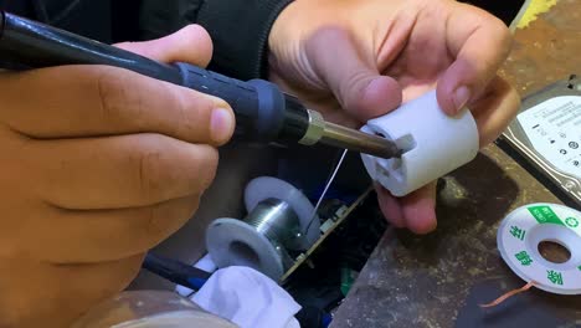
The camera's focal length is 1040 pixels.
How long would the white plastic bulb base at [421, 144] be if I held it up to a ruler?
Maybe 4.7 centimeters.
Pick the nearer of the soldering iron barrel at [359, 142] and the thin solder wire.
The soldering iron barrel, by the look of it.
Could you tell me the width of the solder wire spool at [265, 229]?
Looks like 5.1 centimeters.
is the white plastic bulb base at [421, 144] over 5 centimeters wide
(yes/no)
No.
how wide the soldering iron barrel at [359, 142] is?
About 0.7 centimeters across.
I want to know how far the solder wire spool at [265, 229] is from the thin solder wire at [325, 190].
Somewhere around 3.4 centimeters.
